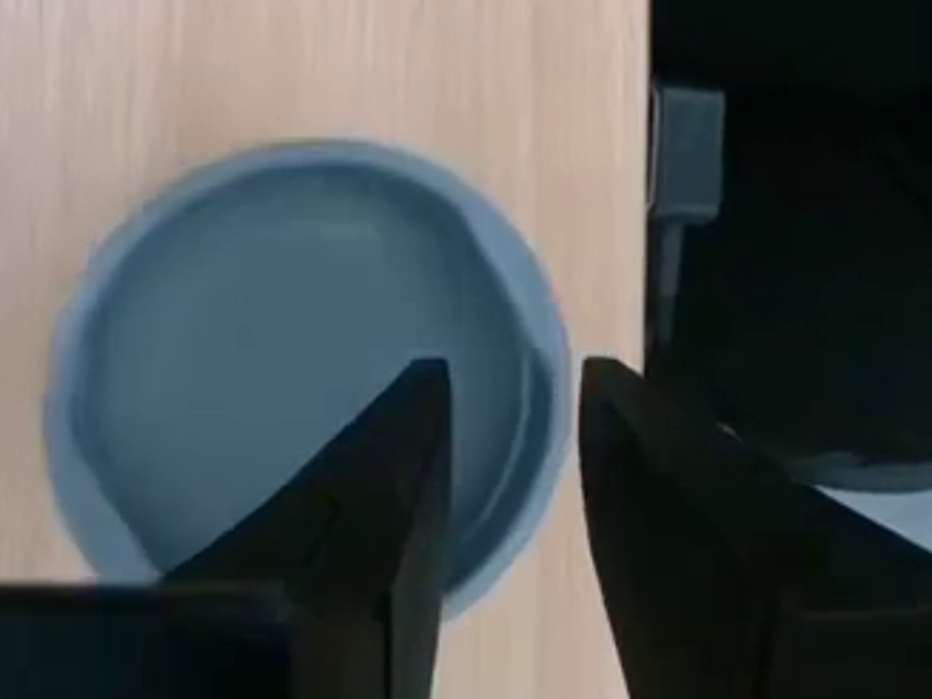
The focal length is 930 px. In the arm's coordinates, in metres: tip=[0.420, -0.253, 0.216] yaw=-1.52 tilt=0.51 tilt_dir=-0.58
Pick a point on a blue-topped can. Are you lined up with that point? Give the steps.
Blue-topped can: at (275, 340)
Where the gripper would land: (462, 379)
Gap right in the picture ~ -0.024 m
Gap up in the picture ~ 0.005 m
Picture right, in the arm's axes = (cos(yaw), sin(yaw)) = (cos(-1.52), sin(-1.52)) = (0.051, -0.999)
Picture up, in the arm's axes = (-sin(yaw), cos(yaw)) = (0.999, 0.051)
Move = gap right * picture right + gap up * picture up = -0.024 * (0.051, -0.999) + 0.005 * (0.999, 0.051) = (0.004, 0.024) m
New position = tip + move = (0.420, -0.253) + (0.004, 0.024) = (0.424, -0.229) m
Length of the move = sqrt(0.004**2 + 0.024**2) = 0.024 m
Lined up (within 0.02 m)? 0.024 >= 0.02, so no
